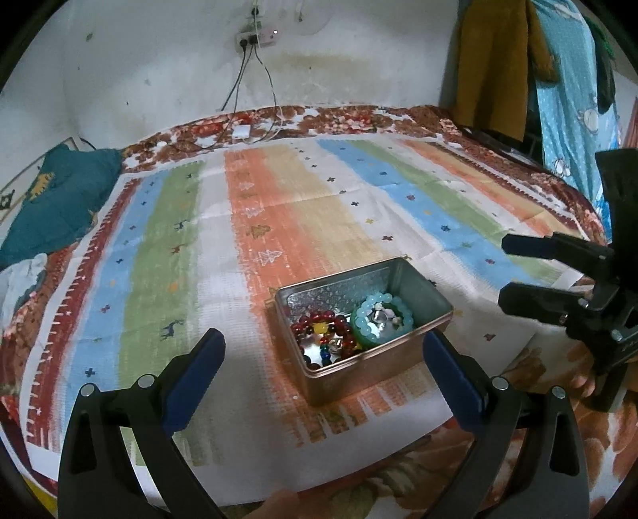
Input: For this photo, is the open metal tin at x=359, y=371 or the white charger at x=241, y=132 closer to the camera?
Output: the open metal tin
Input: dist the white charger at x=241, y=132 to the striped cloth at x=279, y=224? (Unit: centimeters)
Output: about 67.6 cm
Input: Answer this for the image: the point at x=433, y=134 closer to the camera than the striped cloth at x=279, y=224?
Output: no
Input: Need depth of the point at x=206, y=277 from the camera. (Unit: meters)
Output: about 0.311 m
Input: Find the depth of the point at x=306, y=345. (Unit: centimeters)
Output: about 24.3 cm
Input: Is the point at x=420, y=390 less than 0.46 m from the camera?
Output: yes
